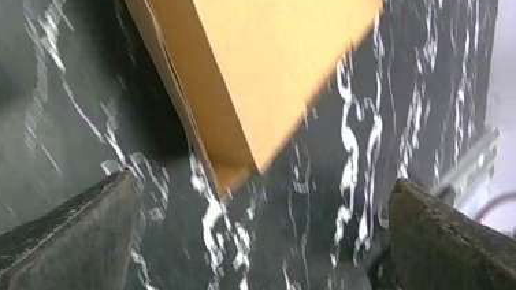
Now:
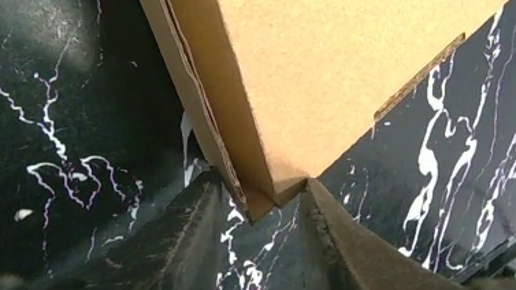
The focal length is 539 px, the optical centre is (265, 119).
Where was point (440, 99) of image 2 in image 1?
[348, 89]
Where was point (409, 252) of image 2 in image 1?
[349, 213]
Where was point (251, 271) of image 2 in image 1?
[240, 231]
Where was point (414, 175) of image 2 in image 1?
[341, 152]
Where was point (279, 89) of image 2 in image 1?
[252, 91]
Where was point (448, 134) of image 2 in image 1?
[359, 118]
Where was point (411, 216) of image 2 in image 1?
[345, 184]
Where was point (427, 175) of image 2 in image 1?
[350, 150]
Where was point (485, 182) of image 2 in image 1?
[395, 151]
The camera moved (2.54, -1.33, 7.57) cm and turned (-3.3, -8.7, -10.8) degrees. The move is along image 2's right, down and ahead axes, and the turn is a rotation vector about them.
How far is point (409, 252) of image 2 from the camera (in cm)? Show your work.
Match in image 1: (349, 213)
Lens distortion: small
Corrected for the turn = (349, 213) rotated by (3.3, 8.7, 10.8) degrees = (417, 206)
Shift in y = 206 - 252 = -46 px
Pixels from centre = 206 - 119 = 87 px
Depth = (focal length * move down - pixels from centre * move ahead) / shift = (539 * (-1.33) - 87 * 7.57) / (-46) = (-716.87 - 658.59) / (-46) = -1375.46 / (-46) = 29.9 cm
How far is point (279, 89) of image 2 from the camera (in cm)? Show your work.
Match in image 1: (252, 91)
Lens distortion: small
Corrected for the turn = (252, 91) rotated by (3.3, 8.7, 10.8) degrees = (342, 65)
Shift in x = 342 - 279 = 63 px
Pixels from centre = 342 - 265 = 77 px
Depth = (focal length * move right - pixels from centre * move ahead) / shift = (539 * 2.54 - 77 * 7.57) / 63 = (1369.06 - 582.89) / 63 = 786.17 / 63 = 12.5 cm
